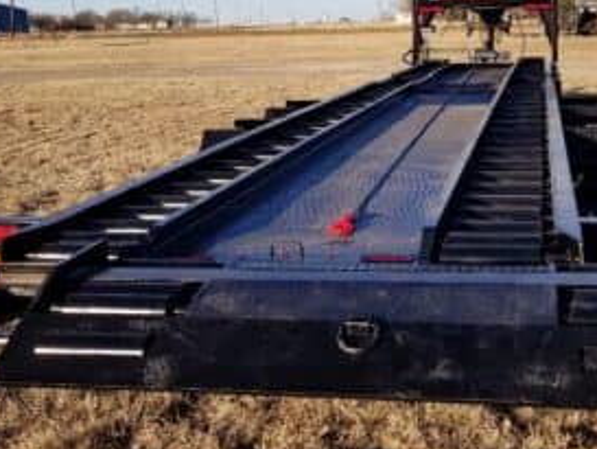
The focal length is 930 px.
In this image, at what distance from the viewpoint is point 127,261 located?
3.29 m

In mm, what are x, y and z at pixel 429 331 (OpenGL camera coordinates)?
(354, -285, -2557)

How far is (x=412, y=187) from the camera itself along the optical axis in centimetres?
460

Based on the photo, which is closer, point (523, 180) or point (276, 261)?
point (276, 261)

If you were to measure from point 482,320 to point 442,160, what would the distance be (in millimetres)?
2798

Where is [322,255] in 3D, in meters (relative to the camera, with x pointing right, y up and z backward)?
(0.09, -0.11, -3.56)

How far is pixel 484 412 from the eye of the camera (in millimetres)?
3730

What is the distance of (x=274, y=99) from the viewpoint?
663 inches

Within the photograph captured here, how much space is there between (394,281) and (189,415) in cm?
138

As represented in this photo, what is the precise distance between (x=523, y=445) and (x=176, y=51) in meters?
38.8

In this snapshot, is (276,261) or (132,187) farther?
(132,187)

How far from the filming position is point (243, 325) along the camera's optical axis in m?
2.71

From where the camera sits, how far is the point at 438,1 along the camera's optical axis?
1160cm

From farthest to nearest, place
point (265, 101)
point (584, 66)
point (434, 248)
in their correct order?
point (584, 66), point (265, 101), point (434, 248)

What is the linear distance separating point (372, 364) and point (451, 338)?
0.22 meters

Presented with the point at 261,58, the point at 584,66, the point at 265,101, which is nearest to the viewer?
the point at 265,101

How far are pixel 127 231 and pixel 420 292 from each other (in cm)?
156

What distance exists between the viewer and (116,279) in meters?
3.05

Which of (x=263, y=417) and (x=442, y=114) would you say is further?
(x=442, y=114)

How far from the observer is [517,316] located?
8.38 feet

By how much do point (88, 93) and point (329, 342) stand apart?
56.1 ft

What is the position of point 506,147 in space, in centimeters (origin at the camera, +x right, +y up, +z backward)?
(121, 45, -540)

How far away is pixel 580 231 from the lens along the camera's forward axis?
3.17 m
